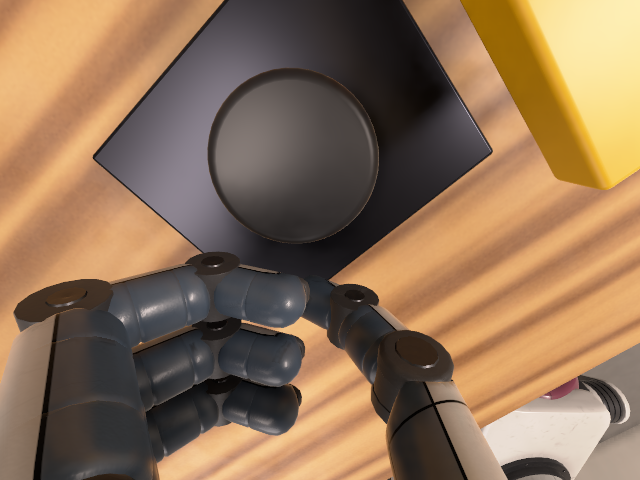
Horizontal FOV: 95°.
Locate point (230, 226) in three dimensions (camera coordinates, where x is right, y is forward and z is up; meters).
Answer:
(-0.044, 0.143, 0.007)

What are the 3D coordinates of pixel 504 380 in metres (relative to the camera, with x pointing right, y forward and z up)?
(0.180, 0.283, -0.137)

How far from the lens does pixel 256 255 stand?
15.0 centimetres

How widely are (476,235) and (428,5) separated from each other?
0.503 ft

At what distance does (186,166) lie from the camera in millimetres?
132

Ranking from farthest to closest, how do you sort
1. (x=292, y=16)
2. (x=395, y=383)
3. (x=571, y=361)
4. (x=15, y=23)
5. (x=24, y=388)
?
(x=571, y=361) → (x=15, y=23) → (x=292, y=16) → (x=395, y=383) → (x=24, y=388)

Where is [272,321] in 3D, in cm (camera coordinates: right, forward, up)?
(-1.3, 8.0, -2.2)

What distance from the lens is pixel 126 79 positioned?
17.4cm

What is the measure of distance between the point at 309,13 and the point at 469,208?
6.52 inches

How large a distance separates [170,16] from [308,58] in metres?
0.105

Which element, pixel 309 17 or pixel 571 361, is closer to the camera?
pixel 309 17

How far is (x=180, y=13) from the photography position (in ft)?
0.534

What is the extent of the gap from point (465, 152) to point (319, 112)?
0.259 ft

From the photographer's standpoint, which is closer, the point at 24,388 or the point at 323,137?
the point at 24,388

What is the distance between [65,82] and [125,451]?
220mm

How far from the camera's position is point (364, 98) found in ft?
0.407

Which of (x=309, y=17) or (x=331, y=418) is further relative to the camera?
(x=331, y=418)

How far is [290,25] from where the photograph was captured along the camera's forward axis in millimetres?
113

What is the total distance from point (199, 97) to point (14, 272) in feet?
0.723

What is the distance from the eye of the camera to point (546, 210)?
0.217 m

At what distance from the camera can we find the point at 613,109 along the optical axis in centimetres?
6.0

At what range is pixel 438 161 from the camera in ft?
0.444

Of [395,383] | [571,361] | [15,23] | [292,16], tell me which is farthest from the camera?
[571,361]
